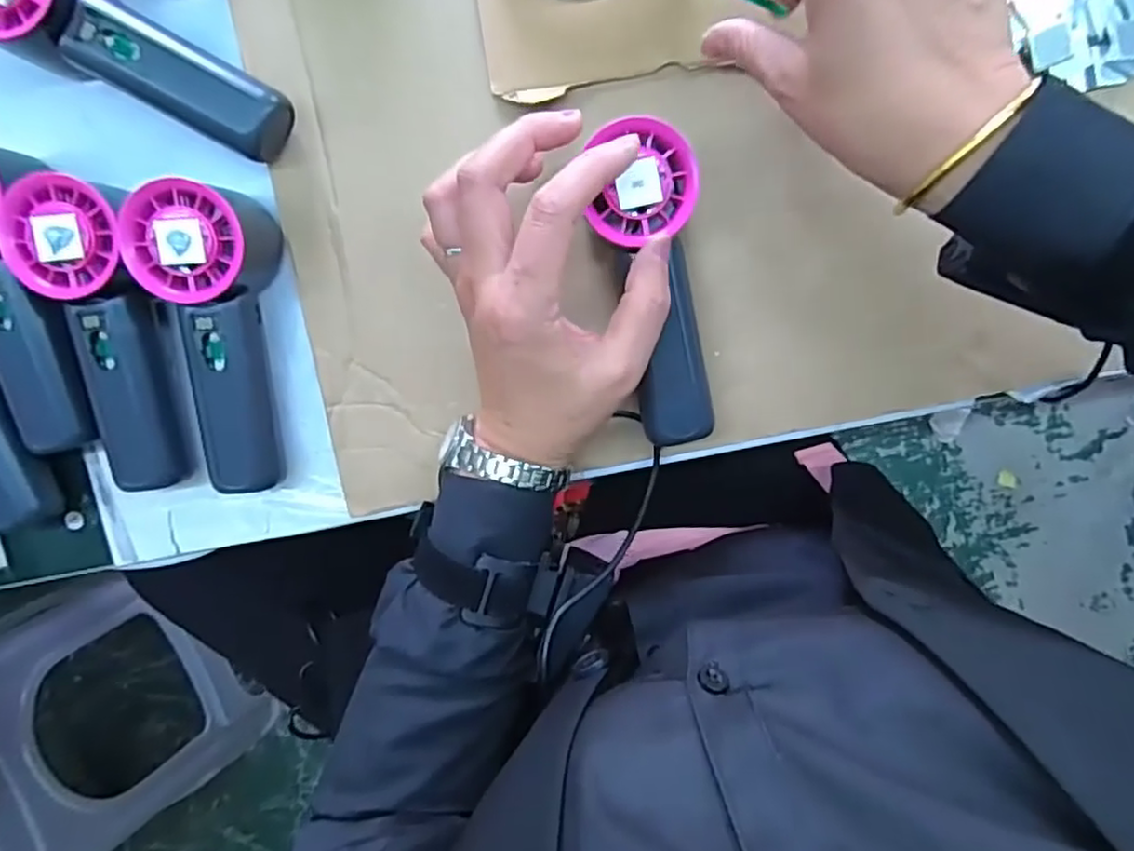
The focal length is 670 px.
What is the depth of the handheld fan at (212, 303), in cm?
34.1
